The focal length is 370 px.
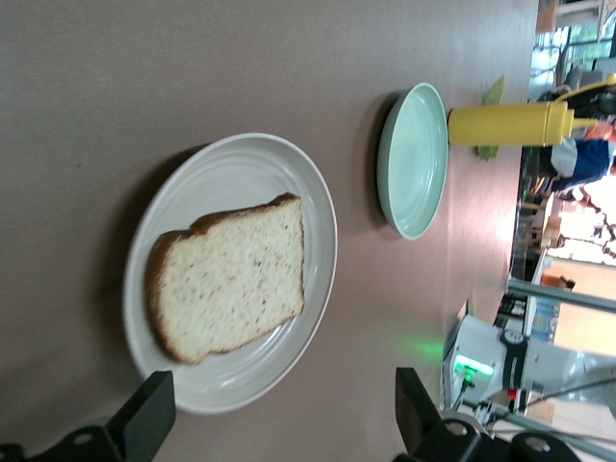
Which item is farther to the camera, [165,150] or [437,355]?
[437,355]

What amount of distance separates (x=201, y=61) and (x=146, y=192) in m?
0.092

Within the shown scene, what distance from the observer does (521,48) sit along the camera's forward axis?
3.410 ft

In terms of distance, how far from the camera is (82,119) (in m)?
0.187

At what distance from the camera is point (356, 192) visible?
1.366 ft

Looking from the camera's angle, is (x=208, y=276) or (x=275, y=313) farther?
(x=275, y=313)

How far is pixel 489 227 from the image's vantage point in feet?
3.394

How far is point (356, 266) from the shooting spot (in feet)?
1.445

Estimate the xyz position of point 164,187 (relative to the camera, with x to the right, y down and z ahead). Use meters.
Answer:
(-0.081, -0.026, 0.204)

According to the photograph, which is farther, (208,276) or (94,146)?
(208,276)

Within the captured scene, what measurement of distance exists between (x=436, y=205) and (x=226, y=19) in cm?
41.1

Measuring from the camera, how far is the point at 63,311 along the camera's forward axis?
193 mm

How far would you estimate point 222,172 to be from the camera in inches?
9.73

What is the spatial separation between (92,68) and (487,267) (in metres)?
1.110

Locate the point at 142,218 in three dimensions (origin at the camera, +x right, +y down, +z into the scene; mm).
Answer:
(-91, -9, 200)

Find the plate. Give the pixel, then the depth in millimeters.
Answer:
(231, 164), 250 millimeters

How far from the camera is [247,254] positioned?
0.882ft

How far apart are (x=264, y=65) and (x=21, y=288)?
211 mm
